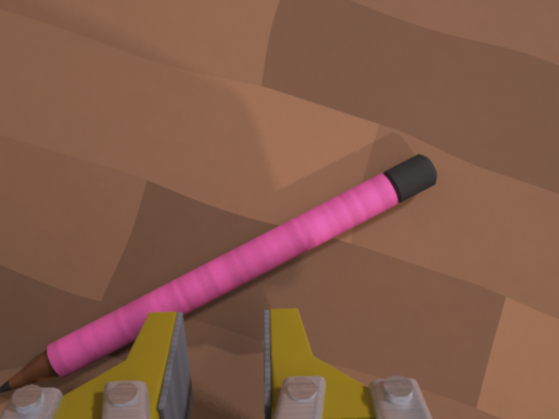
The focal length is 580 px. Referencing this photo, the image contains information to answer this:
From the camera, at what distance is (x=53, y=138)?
12.9cm

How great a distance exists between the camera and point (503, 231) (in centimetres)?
13.7

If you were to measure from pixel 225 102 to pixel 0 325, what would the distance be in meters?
0.071

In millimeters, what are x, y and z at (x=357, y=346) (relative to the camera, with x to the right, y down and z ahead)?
(18, 32, 134)

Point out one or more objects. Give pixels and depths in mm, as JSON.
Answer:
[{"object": "pen", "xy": [230, 271], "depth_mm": 124}]

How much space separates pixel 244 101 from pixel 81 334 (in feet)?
0.206

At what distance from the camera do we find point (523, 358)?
0.137 metres

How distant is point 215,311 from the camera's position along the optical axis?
13.1cm

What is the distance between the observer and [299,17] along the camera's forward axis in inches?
5.27

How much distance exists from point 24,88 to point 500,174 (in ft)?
0.366

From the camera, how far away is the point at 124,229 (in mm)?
130

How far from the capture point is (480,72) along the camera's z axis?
5.40 inches

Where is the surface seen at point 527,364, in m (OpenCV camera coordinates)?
(0.058, 0.037, 0.137)

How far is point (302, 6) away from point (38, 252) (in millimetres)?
82

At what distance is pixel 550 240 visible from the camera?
0.138 metres
